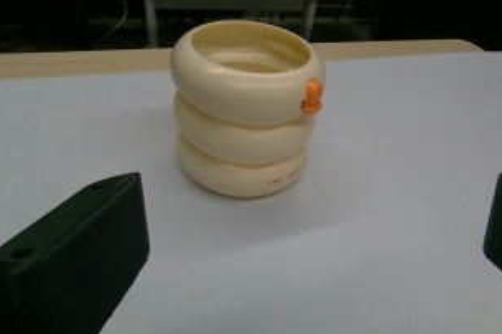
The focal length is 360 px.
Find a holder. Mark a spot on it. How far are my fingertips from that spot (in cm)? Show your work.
Where the fingertips would meet: pixel (324, 189), depth ≈ 11.2 cm
Holder: pixel (246, 109), depth ≈ 21.1 cm
Ahead = object depth - fingertip depth = 21.1 - 11.2 = 9.9 cm
Right of the fingertips ≈ -3.8 cm
Down from the fingertips ≈ -4.5 cm
Straight-line distance = √(ahead² + right² + down²) = √(9.9² + (-3.8)² + (-4.5)²) = 11.5 cm
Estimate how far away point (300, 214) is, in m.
0.268
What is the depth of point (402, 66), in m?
0.490
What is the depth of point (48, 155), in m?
0.273
